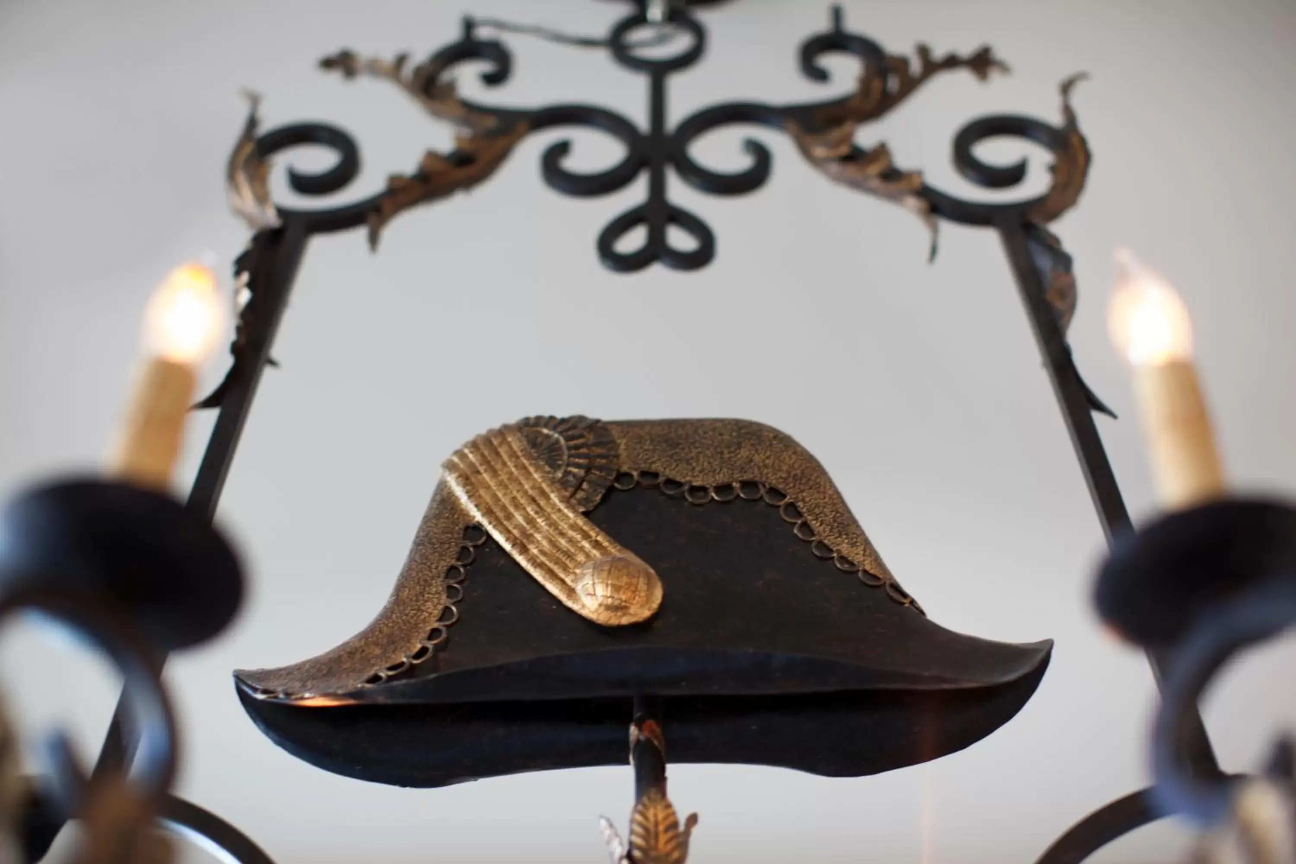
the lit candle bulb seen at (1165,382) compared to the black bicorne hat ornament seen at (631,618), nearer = The lit candle bulb.
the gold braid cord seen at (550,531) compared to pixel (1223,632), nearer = Pixel (1223,632).
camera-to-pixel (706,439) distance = 1.098 metres.
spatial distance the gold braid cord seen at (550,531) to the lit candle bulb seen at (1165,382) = 0.331 metres.
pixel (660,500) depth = 1.078 metres.
